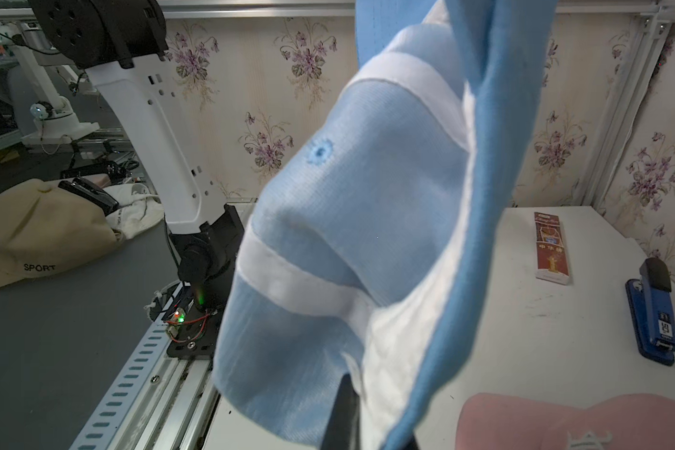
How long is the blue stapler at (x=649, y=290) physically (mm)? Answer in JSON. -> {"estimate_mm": 144}
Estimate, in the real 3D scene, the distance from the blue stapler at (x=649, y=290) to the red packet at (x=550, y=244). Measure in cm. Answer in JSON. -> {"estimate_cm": 16.1}
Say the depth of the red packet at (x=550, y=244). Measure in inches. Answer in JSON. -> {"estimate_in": 24.0}
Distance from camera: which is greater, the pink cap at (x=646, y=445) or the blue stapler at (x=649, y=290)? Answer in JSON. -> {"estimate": "blue stapler"}
